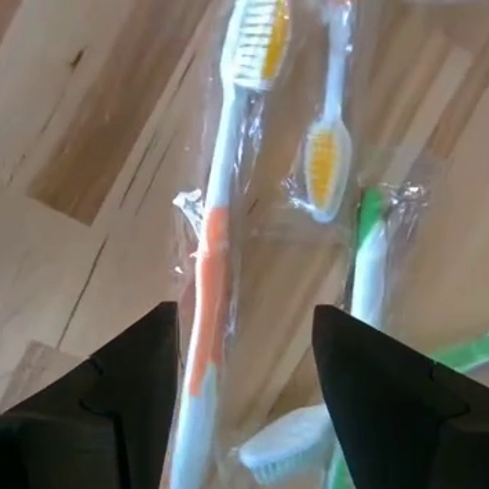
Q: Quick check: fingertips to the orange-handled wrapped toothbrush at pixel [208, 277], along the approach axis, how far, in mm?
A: 34
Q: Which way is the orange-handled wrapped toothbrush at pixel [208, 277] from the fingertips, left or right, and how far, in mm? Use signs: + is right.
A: -9
